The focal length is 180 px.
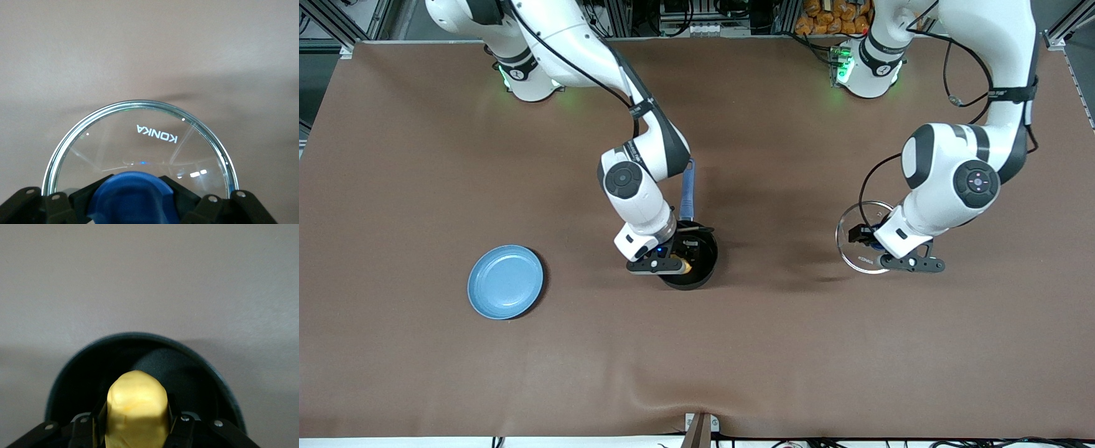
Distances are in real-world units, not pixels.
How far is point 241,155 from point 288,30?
0.21m

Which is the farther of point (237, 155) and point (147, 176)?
point (237, 155)

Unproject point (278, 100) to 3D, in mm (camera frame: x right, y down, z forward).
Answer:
(209, -22, 293)

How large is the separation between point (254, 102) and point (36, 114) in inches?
13.85

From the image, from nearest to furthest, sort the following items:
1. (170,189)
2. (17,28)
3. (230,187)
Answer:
(170,189) → (230,187) → (17,28)

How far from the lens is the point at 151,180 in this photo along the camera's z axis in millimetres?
121

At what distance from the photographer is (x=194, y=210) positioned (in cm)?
9.7

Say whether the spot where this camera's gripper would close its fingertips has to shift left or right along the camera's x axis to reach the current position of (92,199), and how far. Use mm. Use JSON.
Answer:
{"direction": "left", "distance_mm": 24}

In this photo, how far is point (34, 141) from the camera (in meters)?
0.29

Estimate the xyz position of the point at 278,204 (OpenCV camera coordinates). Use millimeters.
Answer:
(230, 164, 323)

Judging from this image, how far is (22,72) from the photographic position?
0.28 m

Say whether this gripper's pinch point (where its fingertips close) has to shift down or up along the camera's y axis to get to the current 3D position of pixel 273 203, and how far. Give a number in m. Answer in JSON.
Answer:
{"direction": "down", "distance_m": 0.098}

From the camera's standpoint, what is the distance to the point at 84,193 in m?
0.11

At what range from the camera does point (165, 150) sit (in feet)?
0.97

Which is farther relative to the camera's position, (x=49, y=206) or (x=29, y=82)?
(x=29, y=82)

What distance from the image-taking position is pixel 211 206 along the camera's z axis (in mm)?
100

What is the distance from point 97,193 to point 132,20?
0.797 ft

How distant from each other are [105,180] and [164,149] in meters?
0.17

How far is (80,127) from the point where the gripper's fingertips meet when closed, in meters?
0.08

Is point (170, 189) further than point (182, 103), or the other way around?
point (182, 103)

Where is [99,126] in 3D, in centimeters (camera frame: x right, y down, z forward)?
(-7.6, 1.8, 27.0)

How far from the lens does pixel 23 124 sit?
28.9 cm

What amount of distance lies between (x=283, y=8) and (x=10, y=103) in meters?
0.44

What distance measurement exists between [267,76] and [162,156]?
212 mm

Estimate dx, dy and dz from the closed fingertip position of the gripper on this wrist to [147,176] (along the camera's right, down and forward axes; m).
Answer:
(0.008, -0.020, -0.042)

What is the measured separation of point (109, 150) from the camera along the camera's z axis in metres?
0.29

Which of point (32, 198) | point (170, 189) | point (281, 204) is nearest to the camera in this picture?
point (32, 198)
